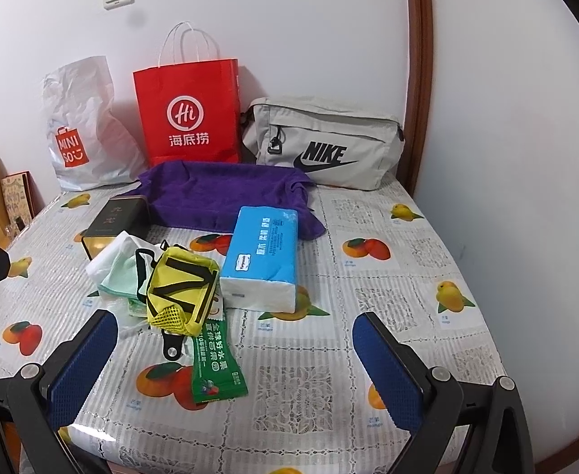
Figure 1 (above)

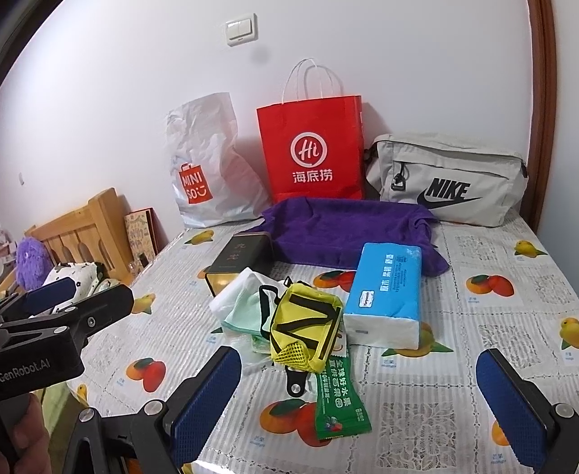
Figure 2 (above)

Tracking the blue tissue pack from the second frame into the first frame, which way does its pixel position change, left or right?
left
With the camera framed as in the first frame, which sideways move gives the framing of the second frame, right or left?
left
